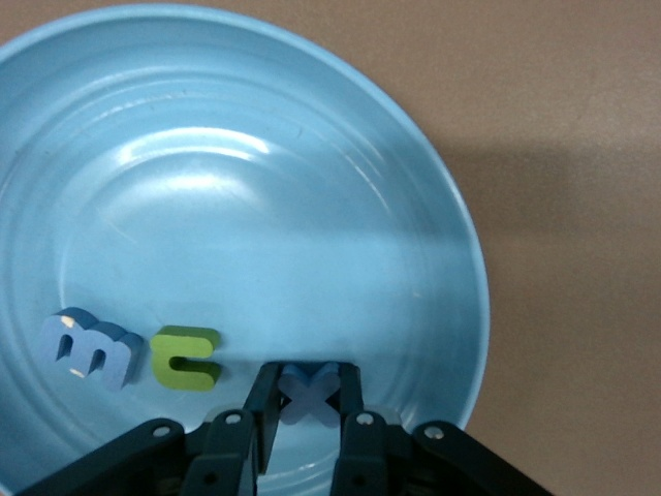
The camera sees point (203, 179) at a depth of 0.143 metres.
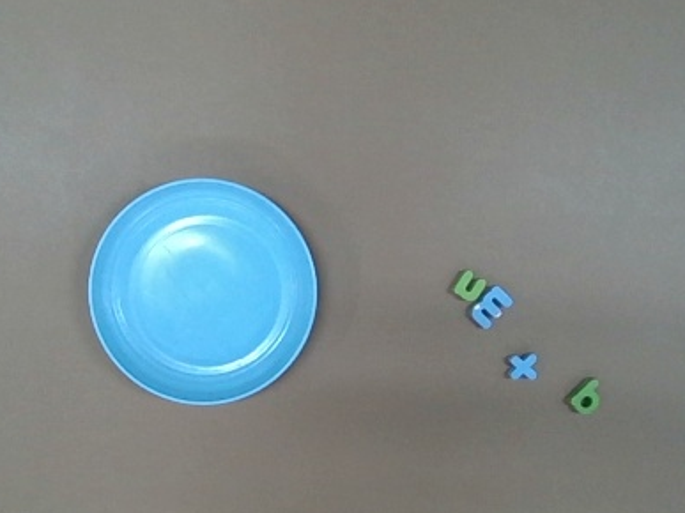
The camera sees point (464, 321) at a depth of 0.648 metres.
